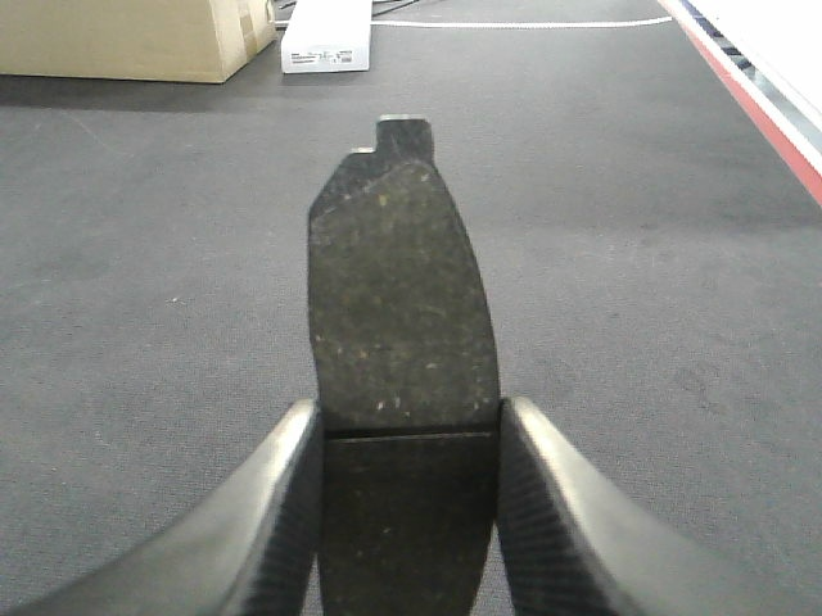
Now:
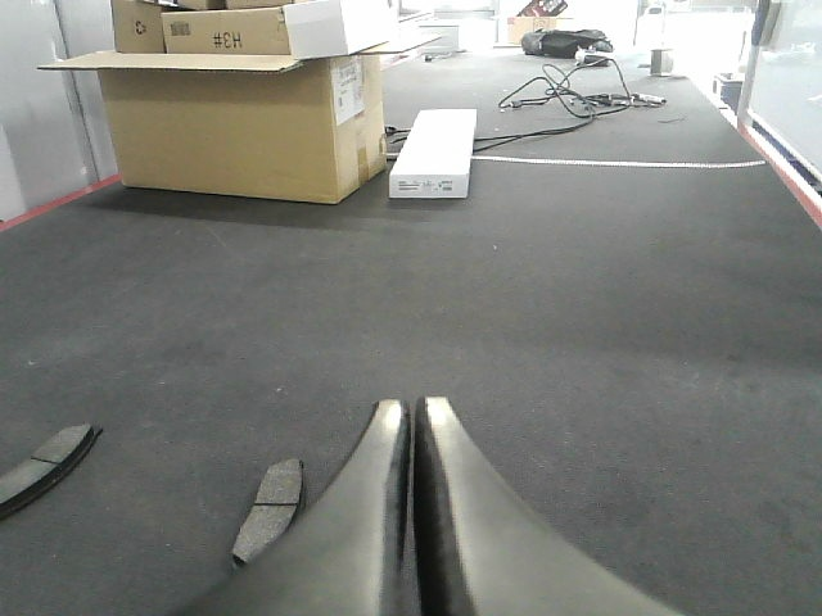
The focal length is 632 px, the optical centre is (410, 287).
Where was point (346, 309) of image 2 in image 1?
[244, 204]
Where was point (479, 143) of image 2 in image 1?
[378, 6]
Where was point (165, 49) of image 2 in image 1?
out of view
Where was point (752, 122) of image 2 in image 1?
out of view
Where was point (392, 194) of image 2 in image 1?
[285, 69]
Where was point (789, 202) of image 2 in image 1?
[695, 59]
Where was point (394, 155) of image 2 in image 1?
[284, 23]
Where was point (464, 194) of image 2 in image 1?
[365, 66]
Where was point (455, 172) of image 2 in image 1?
[354, 41]
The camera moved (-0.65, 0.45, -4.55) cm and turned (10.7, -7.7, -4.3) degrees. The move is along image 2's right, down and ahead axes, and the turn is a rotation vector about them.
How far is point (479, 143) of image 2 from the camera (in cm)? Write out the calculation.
In image 1: (378, 6)
Lens distortion: small
Corrected for the turn = (378, 6) rotated by (-10.7, 7.7, 4.3) degrees = (478, 139)
Parallax in y = 139 − 143 = -4 px, too small to triangulate
Estimated depth ≈ 148.2 cm
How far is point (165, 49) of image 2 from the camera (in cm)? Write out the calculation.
In image 1: out of view, so can't triangulate
Estimated depth ≈ 112.8 cm
